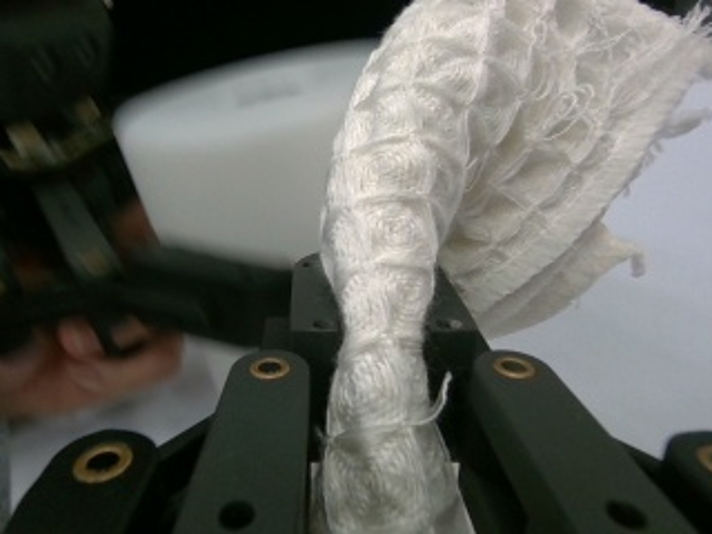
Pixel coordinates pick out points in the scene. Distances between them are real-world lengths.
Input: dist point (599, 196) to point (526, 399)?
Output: 0.059 m
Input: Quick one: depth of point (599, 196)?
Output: 0.106 m
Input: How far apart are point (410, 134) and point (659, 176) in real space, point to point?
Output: 0.250 m
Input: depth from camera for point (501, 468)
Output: 0.066 m
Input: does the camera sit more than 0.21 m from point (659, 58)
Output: Nope
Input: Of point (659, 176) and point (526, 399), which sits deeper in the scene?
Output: Point (659, 176)
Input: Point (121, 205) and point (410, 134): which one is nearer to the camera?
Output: Point (410, 134)
